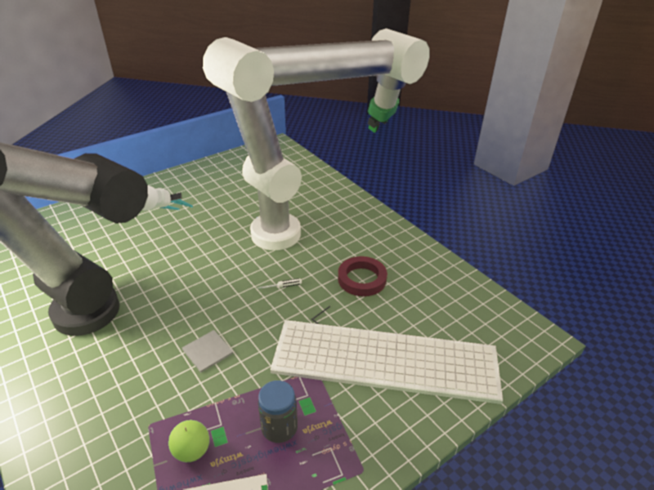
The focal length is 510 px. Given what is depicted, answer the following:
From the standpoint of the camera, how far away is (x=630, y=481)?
1.615 meters

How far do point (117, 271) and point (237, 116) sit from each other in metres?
0.479

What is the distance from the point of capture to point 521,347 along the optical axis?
1.041 metres

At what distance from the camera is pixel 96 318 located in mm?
1047

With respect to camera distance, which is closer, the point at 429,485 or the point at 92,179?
the point at 92,179

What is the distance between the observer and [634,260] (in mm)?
2456

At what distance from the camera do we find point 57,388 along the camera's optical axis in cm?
95.5

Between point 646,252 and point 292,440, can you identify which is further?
point 646,252

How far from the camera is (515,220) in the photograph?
8.865ft

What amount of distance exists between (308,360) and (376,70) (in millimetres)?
644

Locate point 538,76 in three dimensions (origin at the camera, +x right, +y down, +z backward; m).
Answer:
(1.073, -0.857, -2.587)

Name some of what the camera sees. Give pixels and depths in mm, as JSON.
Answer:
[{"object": "tile", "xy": [207, 350], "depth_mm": 1019}, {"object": "jar", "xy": [278, 412], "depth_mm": 813}, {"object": "screwdriver", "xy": [285, 283], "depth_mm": 1163}]

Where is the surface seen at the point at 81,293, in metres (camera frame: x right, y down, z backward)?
(-0.483, 0.096, -1.002)

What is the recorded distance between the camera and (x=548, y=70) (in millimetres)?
2552

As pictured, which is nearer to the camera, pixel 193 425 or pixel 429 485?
pixel 193 425

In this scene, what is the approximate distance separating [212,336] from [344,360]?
0.279 metres

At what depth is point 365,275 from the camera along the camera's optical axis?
1.206 meters

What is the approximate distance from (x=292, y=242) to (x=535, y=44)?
195.7 centimetres
